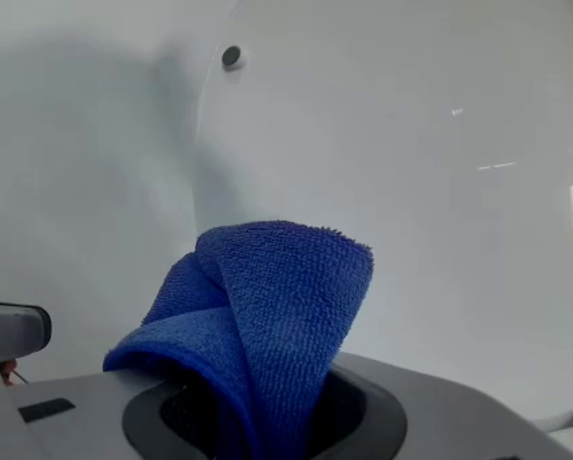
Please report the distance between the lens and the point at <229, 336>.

Approximately 7.4 cm

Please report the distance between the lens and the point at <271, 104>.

Approximately 41.3 cm

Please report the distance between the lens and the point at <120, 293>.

Approximately 37.9 cm

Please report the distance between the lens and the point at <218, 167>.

Approximately 52.2 cm

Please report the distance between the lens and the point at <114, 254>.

Approximately 39.2 cm

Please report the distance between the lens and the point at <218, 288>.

Approximately 9.7 cm

